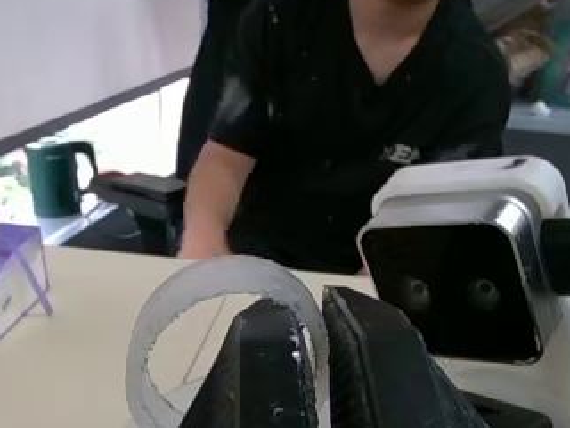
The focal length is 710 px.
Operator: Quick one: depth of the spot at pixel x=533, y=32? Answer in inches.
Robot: approx. 58.7 inches
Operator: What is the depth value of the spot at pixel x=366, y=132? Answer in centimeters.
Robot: approx. 96.2 centimeters
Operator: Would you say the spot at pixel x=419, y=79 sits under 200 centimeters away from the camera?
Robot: yes
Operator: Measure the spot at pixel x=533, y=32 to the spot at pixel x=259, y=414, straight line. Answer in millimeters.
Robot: approx. 1560 millimeters
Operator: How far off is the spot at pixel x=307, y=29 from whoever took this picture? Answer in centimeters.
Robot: approx. 96.0 centimeters
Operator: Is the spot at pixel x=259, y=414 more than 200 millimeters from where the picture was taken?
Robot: no
